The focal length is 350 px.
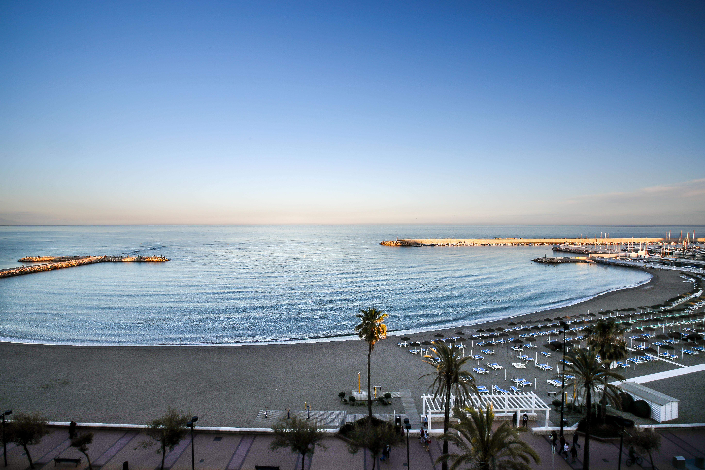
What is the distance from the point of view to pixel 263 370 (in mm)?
30891

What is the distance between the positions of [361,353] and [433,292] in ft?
118

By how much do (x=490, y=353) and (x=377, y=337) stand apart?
61.6 ft

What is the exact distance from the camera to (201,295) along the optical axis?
66.2 metres

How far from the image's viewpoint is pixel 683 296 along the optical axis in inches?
2207

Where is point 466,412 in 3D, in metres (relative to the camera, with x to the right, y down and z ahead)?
(6.99, 10.87, 21.22)

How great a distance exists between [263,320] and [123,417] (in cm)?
2731

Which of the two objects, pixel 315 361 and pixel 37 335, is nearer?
pixel 315 361

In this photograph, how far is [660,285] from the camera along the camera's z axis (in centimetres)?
7012

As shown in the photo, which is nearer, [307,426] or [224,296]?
[307,426]

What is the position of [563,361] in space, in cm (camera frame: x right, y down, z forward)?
(1329, 793, 2184)

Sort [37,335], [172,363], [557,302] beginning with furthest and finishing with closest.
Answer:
[557,302]
[37,335]
[172,363]

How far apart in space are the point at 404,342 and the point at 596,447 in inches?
801

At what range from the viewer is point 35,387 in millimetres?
27281

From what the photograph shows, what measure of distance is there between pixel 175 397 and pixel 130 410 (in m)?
2.82

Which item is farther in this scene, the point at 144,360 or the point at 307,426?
the point at 144,360

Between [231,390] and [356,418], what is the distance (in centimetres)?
1074

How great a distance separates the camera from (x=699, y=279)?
75000 mm

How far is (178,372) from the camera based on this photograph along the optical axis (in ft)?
99.8

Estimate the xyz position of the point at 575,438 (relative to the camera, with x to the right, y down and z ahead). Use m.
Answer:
(11.61, 10.56, 18.06)

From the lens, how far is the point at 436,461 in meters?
14.3

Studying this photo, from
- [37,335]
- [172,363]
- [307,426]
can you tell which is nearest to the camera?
[307,426]

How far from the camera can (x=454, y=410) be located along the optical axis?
1547cm
